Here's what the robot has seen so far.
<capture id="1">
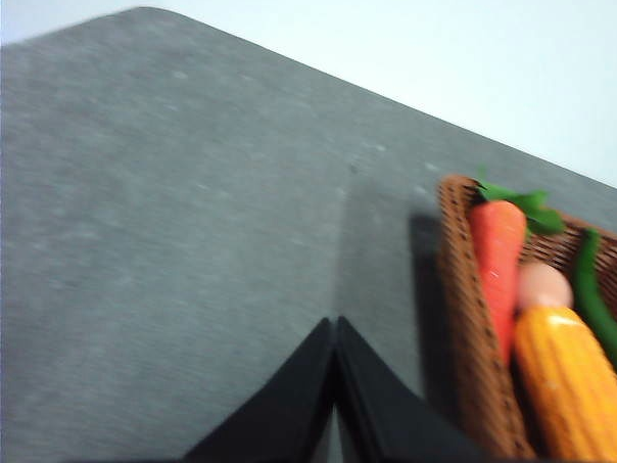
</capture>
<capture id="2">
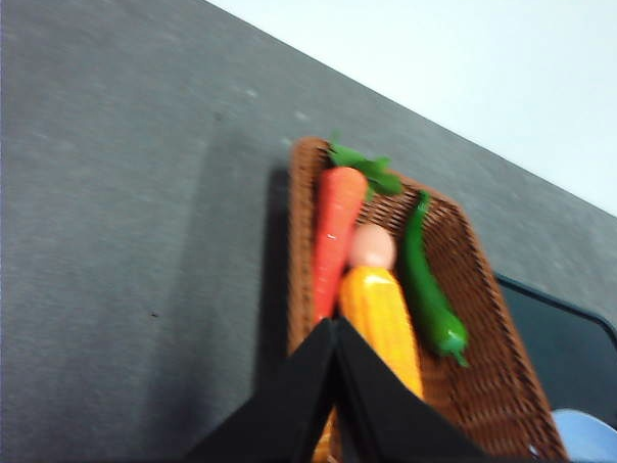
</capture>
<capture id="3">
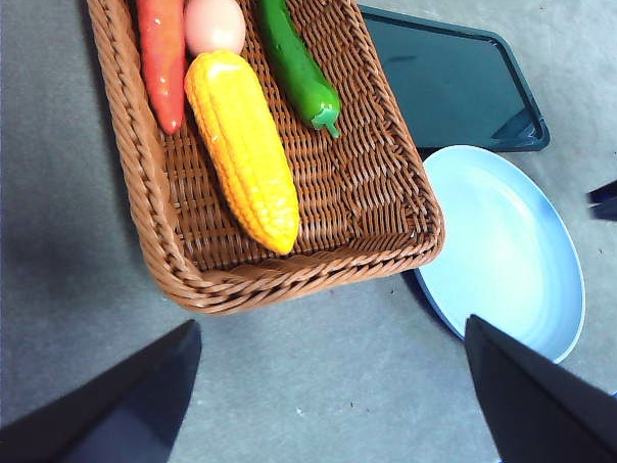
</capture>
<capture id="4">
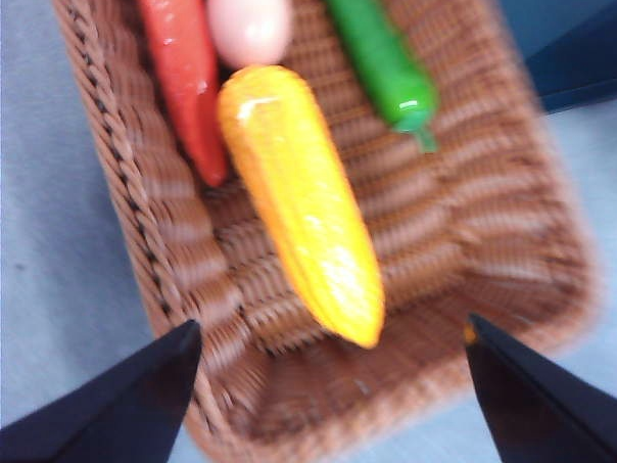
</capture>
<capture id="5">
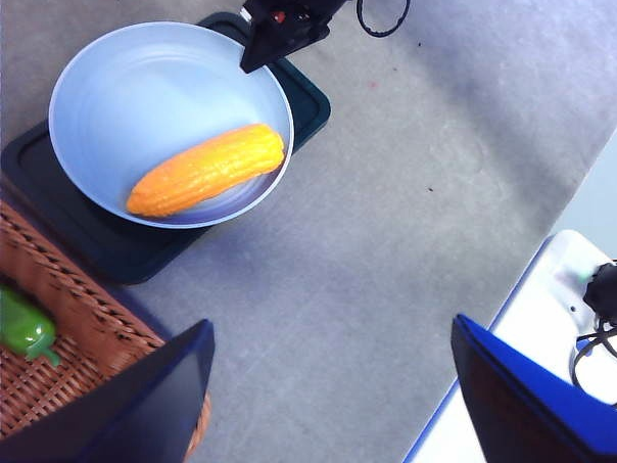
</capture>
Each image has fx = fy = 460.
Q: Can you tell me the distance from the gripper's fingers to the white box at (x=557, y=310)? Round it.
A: The gap is 17 in.
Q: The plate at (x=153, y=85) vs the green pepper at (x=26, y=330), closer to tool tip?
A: The green pepper — that one's closer.
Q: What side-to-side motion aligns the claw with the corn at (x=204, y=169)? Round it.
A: Should be 4 in to the left.
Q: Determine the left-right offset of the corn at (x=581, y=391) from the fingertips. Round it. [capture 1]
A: I'd say 5 in to the right.
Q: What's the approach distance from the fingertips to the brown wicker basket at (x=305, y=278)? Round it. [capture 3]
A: Roughly 5 in.
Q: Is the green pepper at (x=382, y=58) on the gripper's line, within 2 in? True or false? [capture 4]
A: False.
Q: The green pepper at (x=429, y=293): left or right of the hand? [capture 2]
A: The answer is right.
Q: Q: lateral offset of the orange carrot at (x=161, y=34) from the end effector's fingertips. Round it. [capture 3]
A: My estimate is 4 in to the left.
